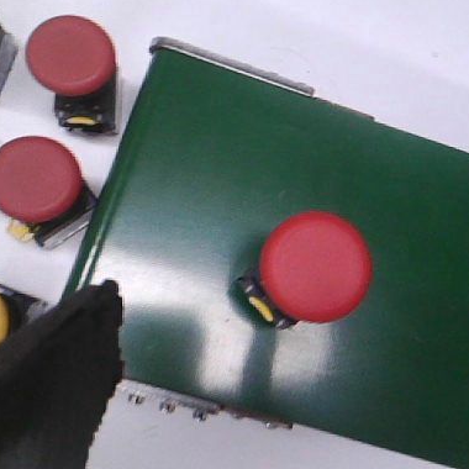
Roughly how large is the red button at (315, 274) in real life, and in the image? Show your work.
True size ≈ 3.7 cm
Edges: (315, 211), (315, 321)
Size in pixels = 321 - 211 = 110 px
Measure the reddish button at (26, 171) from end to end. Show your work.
True size ≈ 3.7 cm
Edges: (2, 147), (65, 210)
Size in pixels = √((65 - 2)² + (210 - 147)²) = 89 px
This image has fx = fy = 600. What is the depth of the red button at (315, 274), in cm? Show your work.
Distance from the camera = focal length × true size / size in pixels = 600 × 3.7 / 110 = 20.2 cm
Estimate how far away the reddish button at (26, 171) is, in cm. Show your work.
Distance from the camera = focal length × true size / size in pixels = 600 × 3.7 / 89 = 24.9 cm
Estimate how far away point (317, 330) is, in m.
0.273
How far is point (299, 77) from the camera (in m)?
0.369
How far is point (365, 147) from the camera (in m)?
0.295
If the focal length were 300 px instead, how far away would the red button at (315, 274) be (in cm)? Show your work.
Distance from the camera = focal length × true size / size in pixels = 300 × 3.7 / 110 = 10.1 cm
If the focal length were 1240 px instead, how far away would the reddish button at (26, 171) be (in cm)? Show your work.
Distance from the camera = focal length × true size / size in pixels = 1240 × 3.7 / 89 = 51.6 cm
